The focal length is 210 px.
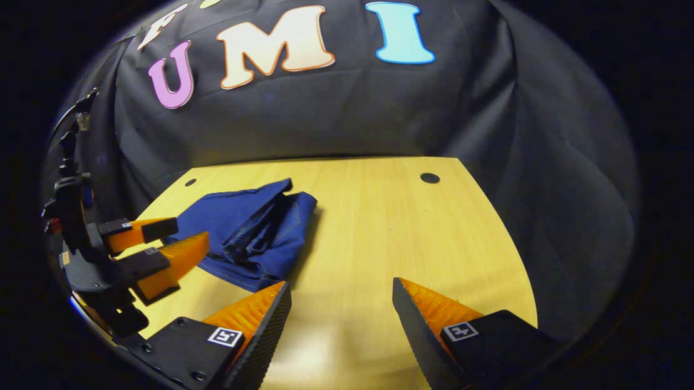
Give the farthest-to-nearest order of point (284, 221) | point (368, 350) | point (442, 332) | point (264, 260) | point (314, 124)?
1. point (314, 124)
2. point (284, 221)
3. point (264, 260)
4. point (368, 350)
5. point (442, 332)

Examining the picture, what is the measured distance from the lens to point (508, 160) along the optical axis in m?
0.546

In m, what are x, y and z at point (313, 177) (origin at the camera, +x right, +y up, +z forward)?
(-0.096, 0.058, 0.573)

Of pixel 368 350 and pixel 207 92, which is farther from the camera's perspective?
pixel 207 92

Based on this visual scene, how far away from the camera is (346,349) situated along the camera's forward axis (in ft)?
0.655

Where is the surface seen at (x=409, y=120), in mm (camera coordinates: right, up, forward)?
(187, 250, 536)

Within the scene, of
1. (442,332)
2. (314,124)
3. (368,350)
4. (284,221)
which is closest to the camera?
(442,332)

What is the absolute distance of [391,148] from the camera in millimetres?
611

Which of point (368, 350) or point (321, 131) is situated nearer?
point (368, 350)

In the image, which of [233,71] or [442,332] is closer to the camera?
[442,332]

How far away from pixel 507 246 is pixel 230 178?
0.817 m

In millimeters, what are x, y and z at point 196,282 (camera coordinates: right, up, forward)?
(-304, -199, 284)

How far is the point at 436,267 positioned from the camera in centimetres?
30.7

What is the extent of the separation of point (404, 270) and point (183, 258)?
322 mm

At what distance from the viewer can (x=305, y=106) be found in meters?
0.510

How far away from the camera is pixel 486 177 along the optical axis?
0.629m

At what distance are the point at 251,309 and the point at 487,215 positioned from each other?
0.497m

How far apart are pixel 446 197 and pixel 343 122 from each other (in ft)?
1.208

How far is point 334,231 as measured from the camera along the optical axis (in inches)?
15.77

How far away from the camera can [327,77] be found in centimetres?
44.9

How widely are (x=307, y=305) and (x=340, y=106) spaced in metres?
0.540

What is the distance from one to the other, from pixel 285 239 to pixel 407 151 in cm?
48.4

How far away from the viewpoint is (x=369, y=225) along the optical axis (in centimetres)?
40.7
